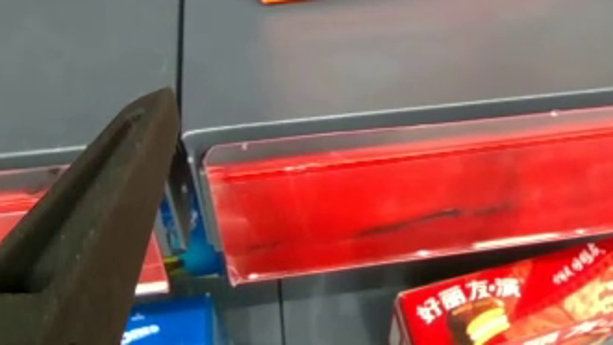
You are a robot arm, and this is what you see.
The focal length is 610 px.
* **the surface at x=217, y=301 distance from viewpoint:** 573 mm
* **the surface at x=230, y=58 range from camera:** 195 mm
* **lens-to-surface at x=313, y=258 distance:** 195 mm
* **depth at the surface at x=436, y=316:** 469 mm
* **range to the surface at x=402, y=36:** 196 mm
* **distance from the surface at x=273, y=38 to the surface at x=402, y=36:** 43 mm
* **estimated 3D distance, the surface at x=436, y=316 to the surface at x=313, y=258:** 304 mm
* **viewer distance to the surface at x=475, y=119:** 183 mm
